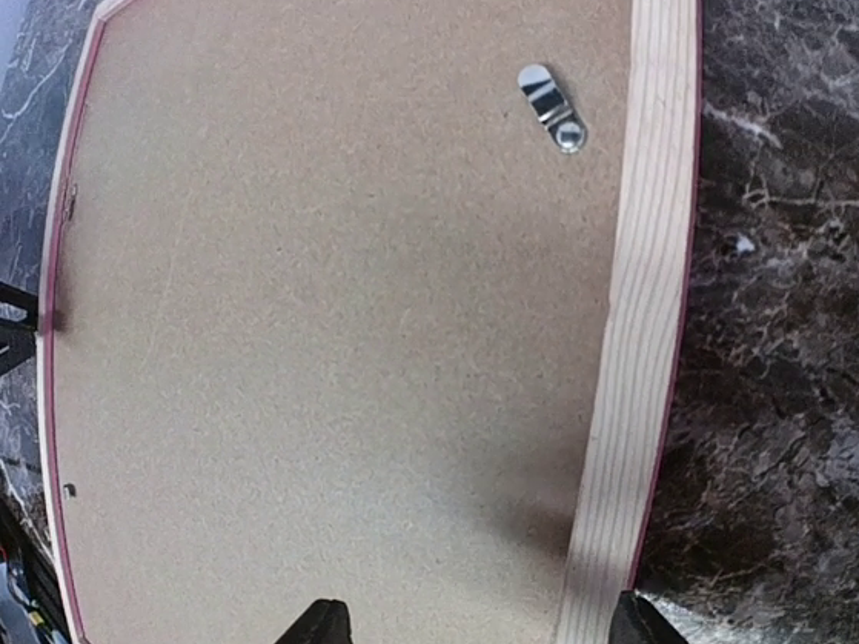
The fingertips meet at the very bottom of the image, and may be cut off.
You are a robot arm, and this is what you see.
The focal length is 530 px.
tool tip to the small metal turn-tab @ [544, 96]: 0.12 m.
